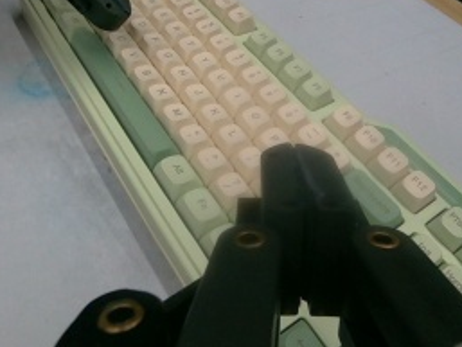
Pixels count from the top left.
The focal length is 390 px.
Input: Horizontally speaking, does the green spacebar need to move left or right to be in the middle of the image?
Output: right
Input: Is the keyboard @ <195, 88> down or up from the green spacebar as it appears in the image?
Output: up
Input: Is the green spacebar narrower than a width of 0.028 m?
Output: yep
